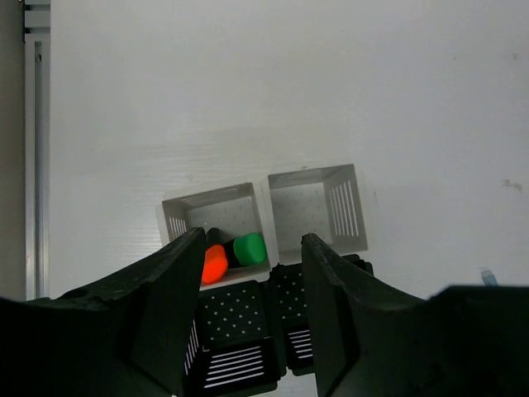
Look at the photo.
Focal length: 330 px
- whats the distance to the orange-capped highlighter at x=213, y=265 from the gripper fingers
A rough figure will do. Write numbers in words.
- Five inches.
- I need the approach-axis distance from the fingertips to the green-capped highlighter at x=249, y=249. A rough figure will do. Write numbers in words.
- Two inches.
